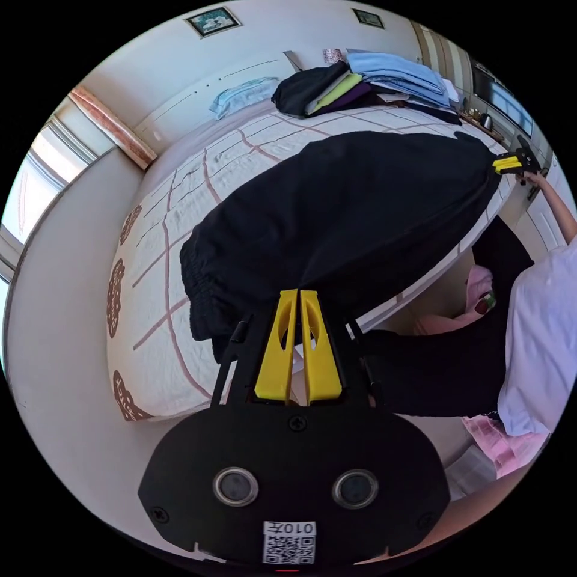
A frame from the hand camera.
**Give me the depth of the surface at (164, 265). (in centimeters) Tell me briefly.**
Looking through the camera, the surface at (164, 265) is about 42.2 centimeters away.

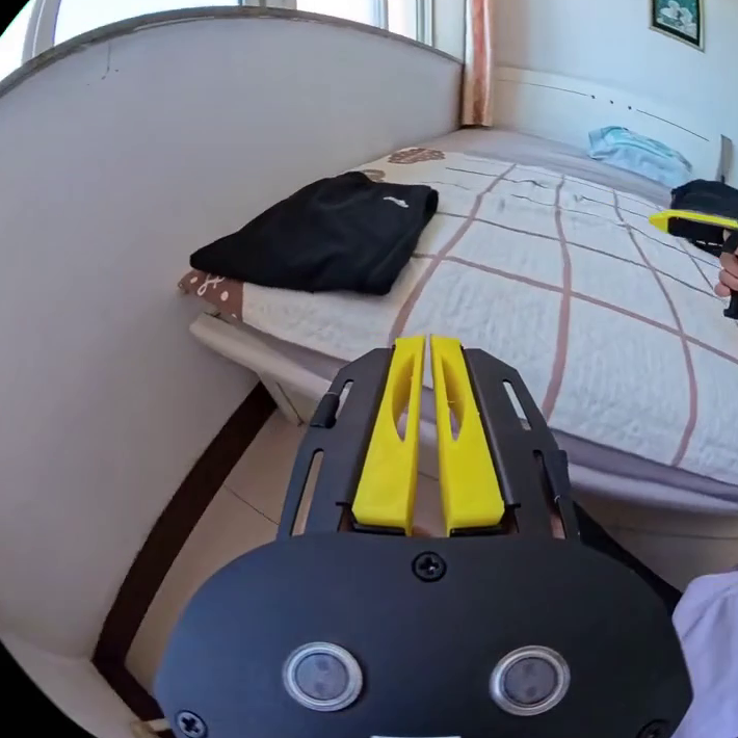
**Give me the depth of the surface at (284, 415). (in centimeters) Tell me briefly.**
Looking through the camera, the surface at (284, 415) is about 125.4 centimeters away.

